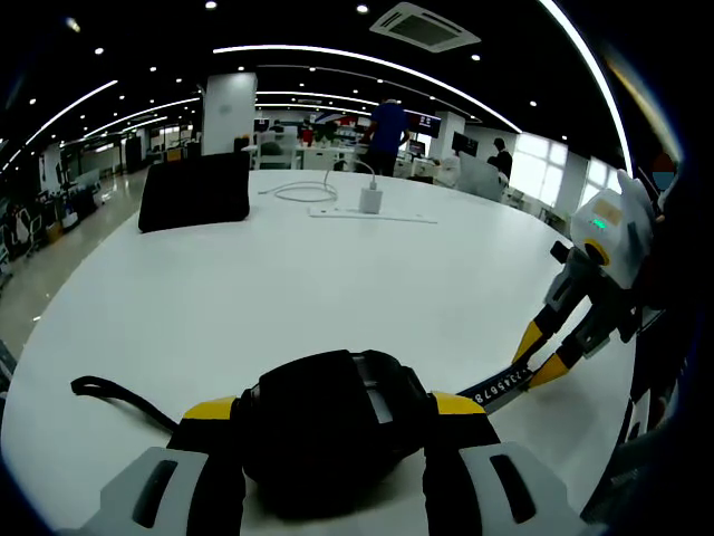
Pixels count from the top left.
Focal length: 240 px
(1) How much greater is the camera distance to pixel <483, 140> than to pixel <358, 153>, in centimeters? Number only.
Solution: 213.7
(2) How far from the camera would you say the round black tape measure case @ <334, 415> is, in centimeters? Number only.
Solution: 6.2
(3) Let me know the depth of pixel <291, 299>. (in centimeters) Number only.
Solution: 23.5
